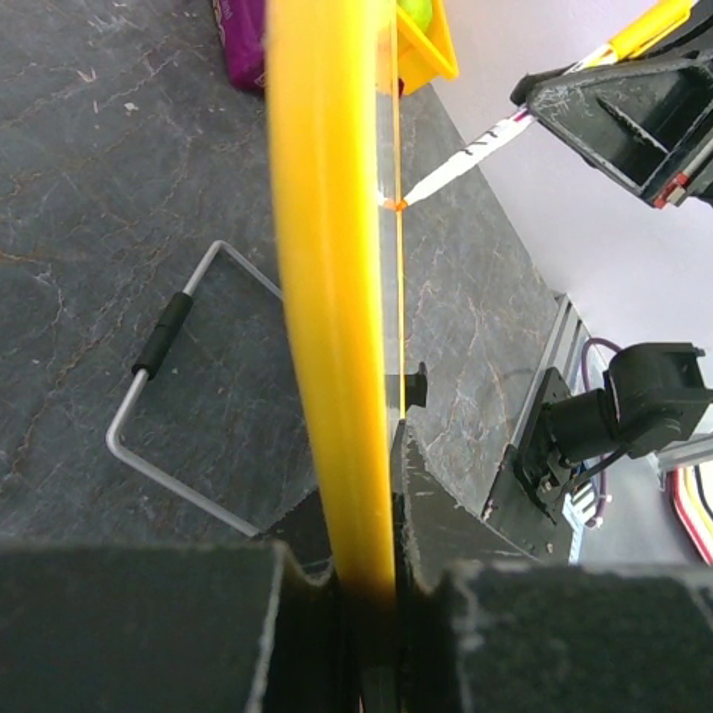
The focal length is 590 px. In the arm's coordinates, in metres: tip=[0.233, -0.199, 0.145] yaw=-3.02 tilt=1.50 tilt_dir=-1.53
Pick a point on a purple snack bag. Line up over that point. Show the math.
Purple snack bag: at (248, 56)
Spot straight below the gripper: (119, 555)
Error right in the picture ≈ -0.006 m (measured parallel to the ground, though from here the point appears right of the landing spot)
Error up in the picture ≈ 0.318 m
Picture right, in the arm's axes = (cos(yaw), sin(yaw)) = (cos(-3.02), sin(-3.02)) = (-0.993, -0.121)
Picture up, in the arm's axes = (-sin(yaw), cos(yaw)) = (0.121, -0.993)
Move = error right · picture right + error up · picture up = -0.006 · (-0.993, -0.121) + 0.318 · (0.121, -0.993) = (0.044, -0.315) m
Target = tip + move = (0.233, -0.199) + (0.044, -0.315) = (0.277, -0.514) m
Length of the move = √(0.044² + (-0.315)²) = 0.318 m
Lined up before the move (within 0.02 m)? 0.318 ≥ 0.02, so no
